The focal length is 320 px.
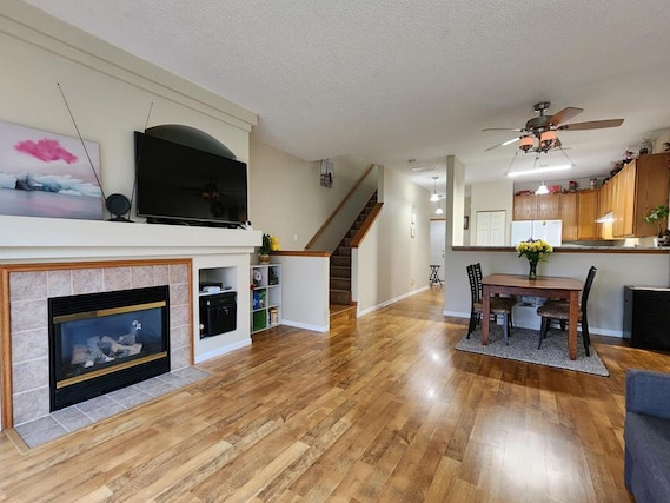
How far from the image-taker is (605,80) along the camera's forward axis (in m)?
3.00

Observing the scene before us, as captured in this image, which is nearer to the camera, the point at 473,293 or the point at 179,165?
the point at 179,165

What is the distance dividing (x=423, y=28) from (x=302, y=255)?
2932mm

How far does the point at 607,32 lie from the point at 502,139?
2.38 meters

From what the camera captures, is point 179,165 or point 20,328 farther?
point 179,165

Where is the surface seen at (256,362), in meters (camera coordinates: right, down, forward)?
(-0.81, 1.14, 3.22)

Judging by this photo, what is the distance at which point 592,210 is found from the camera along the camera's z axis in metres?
6.71

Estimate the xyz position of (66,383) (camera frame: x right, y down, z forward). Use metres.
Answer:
(-1.97, 0.97, 2.26)

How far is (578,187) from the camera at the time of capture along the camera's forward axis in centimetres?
727

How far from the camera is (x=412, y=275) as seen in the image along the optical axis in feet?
25.6

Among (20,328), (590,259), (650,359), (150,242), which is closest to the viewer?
(20,328)

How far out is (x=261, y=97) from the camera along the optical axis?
3.29m

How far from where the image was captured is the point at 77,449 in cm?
181

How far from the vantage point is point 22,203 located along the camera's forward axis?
2.09 metres

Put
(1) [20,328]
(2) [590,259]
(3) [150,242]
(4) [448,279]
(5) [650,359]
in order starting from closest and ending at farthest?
(1) [20,328], (3) [150,242], (5) [650,359], (2) [590,259], (4) [448,279]

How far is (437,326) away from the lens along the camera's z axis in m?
4.77

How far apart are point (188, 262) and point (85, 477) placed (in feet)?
6.08

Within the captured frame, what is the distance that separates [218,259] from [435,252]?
8.06 metres

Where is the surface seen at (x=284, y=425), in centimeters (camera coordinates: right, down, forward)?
(-34, 118, 210)

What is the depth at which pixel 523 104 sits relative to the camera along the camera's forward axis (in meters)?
3.45

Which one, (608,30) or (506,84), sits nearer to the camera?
(608,30)

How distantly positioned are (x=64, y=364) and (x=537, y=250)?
16.5ft

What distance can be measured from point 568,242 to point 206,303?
24.7ft
